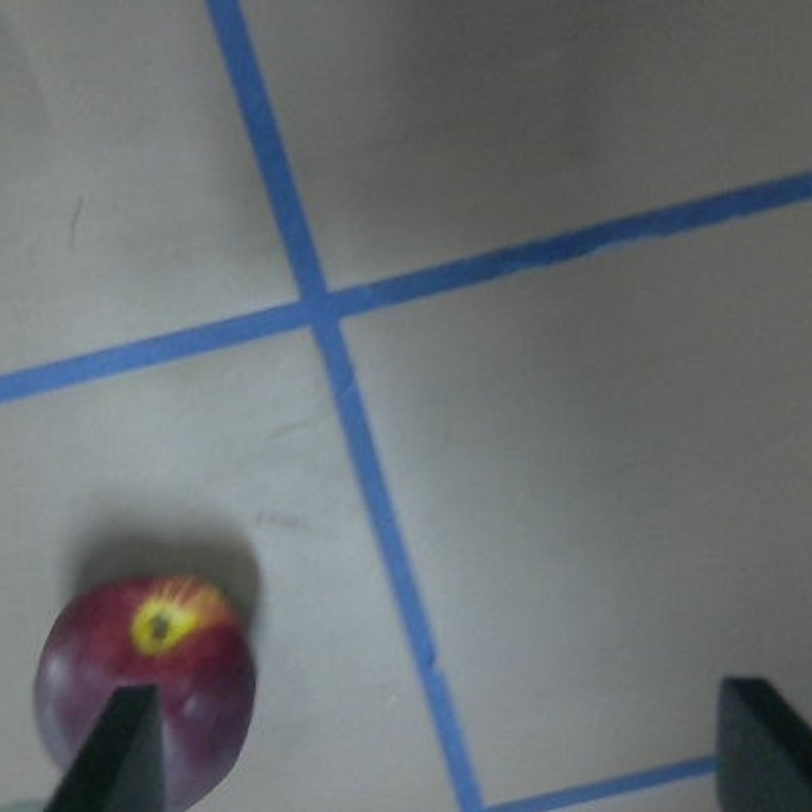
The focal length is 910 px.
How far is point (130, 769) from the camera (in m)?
0.13
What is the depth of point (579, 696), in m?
0.37
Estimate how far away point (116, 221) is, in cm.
30.5
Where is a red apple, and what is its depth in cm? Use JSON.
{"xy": [168, 632], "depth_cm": 30.7}
